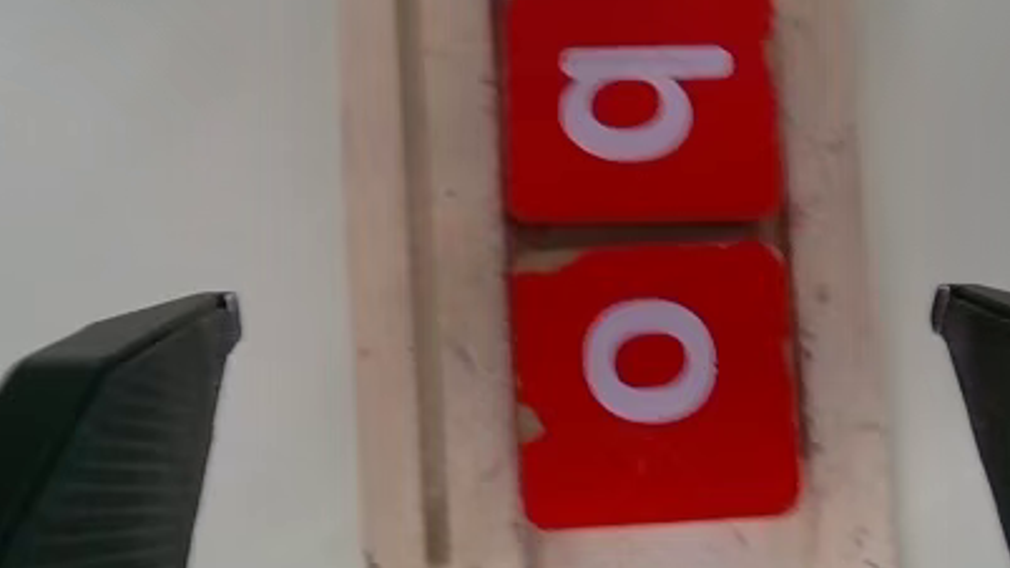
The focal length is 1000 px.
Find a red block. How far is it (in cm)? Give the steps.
Position in the image: (649, 348)
Endpoints: (646, 246), (664, 522)
Span in pixels = sqrt((664 - 646)**2 + (522 - 246)**2) = 277 px
True span ~ 2.9 cm
Depth = focal length * true span / span in pixels = 1000 * 2.9 / 277 = 10.5 cm
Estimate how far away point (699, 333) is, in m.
0.105
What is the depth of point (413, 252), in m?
0.112
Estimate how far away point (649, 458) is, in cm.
10.5
